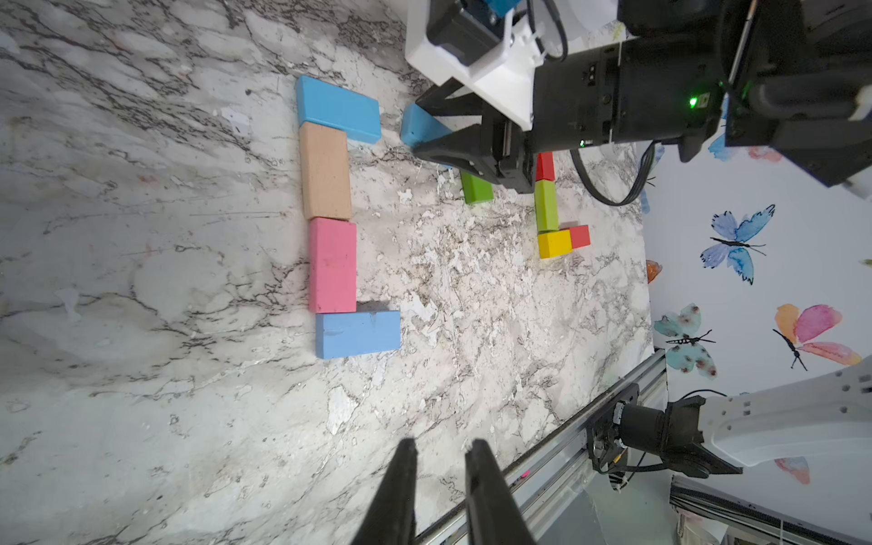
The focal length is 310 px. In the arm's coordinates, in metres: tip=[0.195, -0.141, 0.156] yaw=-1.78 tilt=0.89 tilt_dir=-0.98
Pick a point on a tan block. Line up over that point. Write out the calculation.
Tan block: at (322, 141)
Going straight down, the gripper lands at: (297, 380)
Offset right in the image ≈ 0.003 m
Offset up in the image ≈ 0.154 m
Image right, in the arm's axes = (cos(yaw), sin(yaw)) = (cos(-1.78), sin(-1.78)) = (-0.208, -0.978)
Image up, in the arm's axes = (-sin(yaw), cos(yaw)) = (0.978, -0.208)
Move = offset right × image right + offset up × image up = 0.003 × (-0.208, -0.978) + 0.154 × (0.978, -0.208) = (0.150, -0.035) m
Goal = tip + move = (0.195, -0.141) + (0.150, -0.035) = (0.345, -0.176) m
Length of the move = √(0.150² + (-0.035)²) = 0.154 m
Lined up already (within 0.02 m)? 0.154 ≥ 0.02, so no
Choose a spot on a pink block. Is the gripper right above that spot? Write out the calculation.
Pink block: at (331, 235)
Going straight down, the gripper lands at: (297, 380)
Offset right in the image ≈ 0.012 m
Offset up in the image ≈ 0.093 m
Image right, in the arm's axes = (cos(yaw), sin(yaw)) = (cos(-1.78), sin(-1.78)) = (-0.208, -0.978)
Image up, in the arm's axes = (-sin(yaw), cos(yaw)) = (0.978, -0.208)
Move = offset right × image right + offset up × image up = 0.012 × (-0.208, -0.978) + 0.093 × (0.978, -0.208) = (0.088, -0.031) m
Goal = tip + move = (0.195, -0.141) + (0.088, -0.031) = (0.283, -0.172) m
Length of the move = √(0.088² + (-0.031)²) = 0.093 m
Lined up (within 0.02 m)? 0.093 ≥ 0.02, so no
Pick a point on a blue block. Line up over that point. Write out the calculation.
Blue block: at (334, 106)
Going straight down, the gripper lands at: (297, 380)
Offset right in the image ≈ 0.011 m
Offset up in the image ≈ 0.181 m
Image right, in the arm's axes = (cos(yaw), sin(yaw)) = (cos(-1.78), sin(-1.78)) = (-0.208, -0.978)
Image up, in the arm's axes = (-sin(yaw), cos(yaw)) = (0.978, -0.208)
Move = offset right × image right + offset up × image up = 0.011 × (-0.208, -0.978) + 0.181 × (0.978, -0.208) = (0.175, -0.048) m
Goal = tip + move = (0.195, -0.141) + (0.175, -0.048) = (0.370, -0.189) m
Length of the move = √(0.175² + (-0.048)²) = 0.181 m
Lined up already (within 0.02 m)? 0.181 ≥ 0.02, so no
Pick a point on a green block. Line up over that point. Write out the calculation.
Green block: at (546, 190)
Going straight down, the gripper lands at: (297, 380)
Offset right in the image ≈ 0.287 m
Offset up in the image ≈ 0.193 m
Image right, in the arm's axes = (cos(yaw), sin(yaw)) = (cos(-1.78), sin(-1.78)) = (-0.208, -0.978)
Image up, in the arm's axes = (-sin(yaw), cos(yaw)) = (0.978, -0.208)
Move = offset right × image right + offset up × image up = 0.287 × (-0.208, -0.978) + 0.193 × (0.978, -0.208) = (0.129, -0.321) m
Goal = tip + move = (0.195, -0.141) + (0.129, -0.321) = (0.324, -0.462) m
Length of the move = √(0.129² + (-0.321)²) = 0.346 m
Lined up already (within 0.02 m)? 0.346 ≥ 0.02, so no
